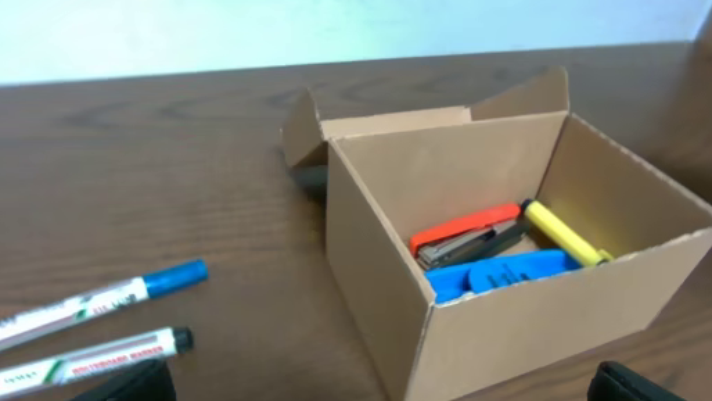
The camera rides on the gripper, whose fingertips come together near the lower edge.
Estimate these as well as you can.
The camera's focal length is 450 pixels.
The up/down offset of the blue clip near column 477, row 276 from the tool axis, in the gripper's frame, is 3.3 inches down.
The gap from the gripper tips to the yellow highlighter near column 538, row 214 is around 11.3 inches.
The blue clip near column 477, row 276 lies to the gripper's right.
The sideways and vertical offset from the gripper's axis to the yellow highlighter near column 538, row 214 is 4.9 inches to the right and 2.9 inches down.
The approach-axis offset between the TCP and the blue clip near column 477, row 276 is 7.0 inches.
